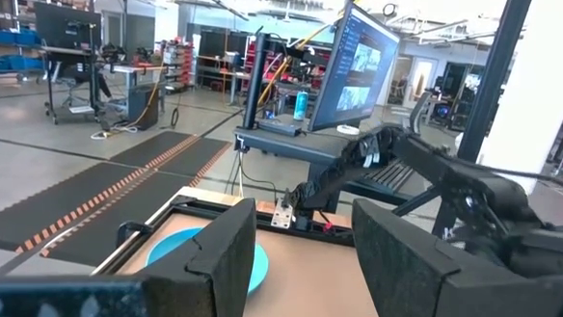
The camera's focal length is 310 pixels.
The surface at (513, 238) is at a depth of 0.36 m.
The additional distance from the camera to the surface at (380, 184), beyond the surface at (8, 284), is 1.15 m.
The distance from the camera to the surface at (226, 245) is 0.07 m.
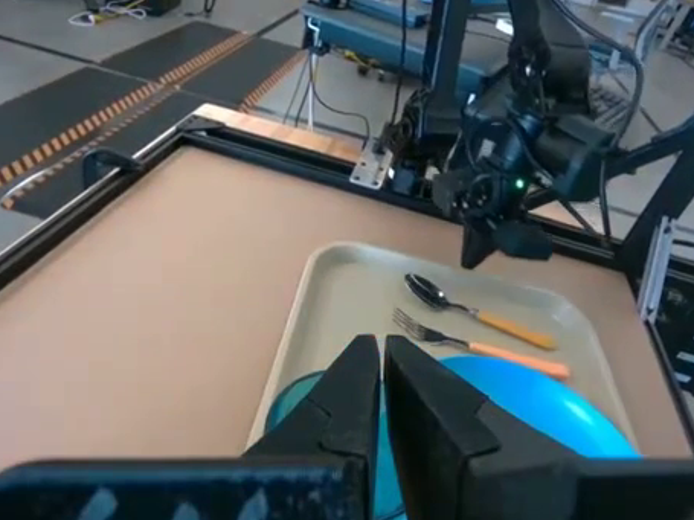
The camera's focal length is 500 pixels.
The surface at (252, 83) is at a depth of 3.73 m.
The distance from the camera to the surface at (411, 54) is 1.10 m.
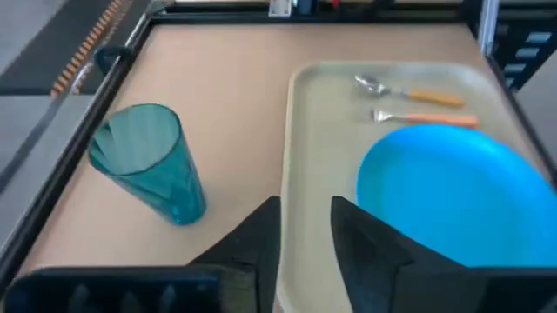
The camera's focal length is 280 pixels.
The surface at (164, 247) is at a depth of 0.40 m.
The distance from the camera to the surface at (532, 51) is 0.70 m.
